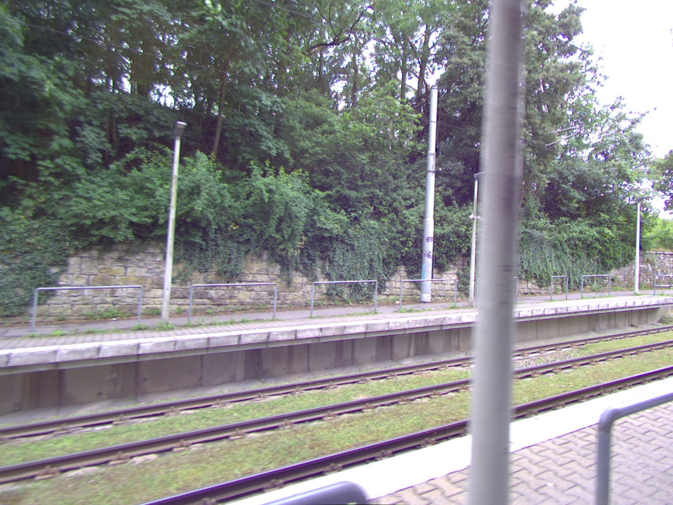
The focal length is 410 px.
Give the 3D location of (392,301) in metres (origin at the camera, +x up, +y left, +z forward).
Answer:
(-1.62, -1.95, 14.16)

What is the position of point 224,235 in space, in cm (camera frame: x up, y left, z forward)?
(47, 320, 1214)

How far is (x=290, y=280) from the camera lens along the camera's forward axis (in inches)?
509

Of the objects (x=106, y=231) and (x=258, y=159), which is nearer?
(x=106, y=231)

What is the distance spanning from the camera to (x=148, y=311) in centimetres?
1102

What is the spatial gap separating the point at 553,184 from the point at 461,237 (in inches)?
372

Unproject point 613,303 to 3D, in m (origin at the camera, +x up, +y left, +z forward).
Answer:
(-1.82, -10.23, 14.74)

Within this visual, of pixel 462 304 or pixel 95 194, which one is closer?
pixel 95 194

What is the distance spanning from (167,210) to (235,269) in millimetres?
2342

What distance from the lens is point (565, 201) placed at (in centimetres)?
2018

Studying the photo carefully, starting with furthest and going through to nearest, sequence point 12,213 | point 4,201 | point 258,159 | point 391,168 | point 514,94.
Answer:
1. point 391,168
2. point 258,159
3. point 4,201
4. point 12,213
5. point 514,94

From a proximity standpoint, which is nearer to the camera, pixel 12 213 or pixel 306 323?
pixel 306 323

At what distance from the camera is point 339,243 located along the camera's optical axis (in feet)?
45.2

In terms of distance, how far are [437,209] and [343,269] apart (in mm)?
4832

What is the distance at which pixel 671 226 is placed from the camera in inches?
983

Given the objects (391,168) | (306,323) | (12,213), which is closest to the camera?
(306,323)

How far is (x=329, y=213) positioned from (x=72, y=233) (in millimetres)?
7268

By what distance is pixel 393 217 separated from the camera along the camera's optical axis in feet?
50.3

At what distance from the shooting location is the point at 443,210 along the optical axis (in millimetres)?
16019

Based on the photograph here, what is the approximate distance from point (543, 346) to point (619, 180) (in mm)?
13711

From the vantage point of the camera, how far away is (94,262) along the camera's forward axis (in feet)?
34.9

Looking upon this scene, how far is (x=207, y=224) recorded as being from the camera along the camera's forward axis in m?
11.8

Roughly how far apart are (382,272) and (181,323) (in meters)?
7.10
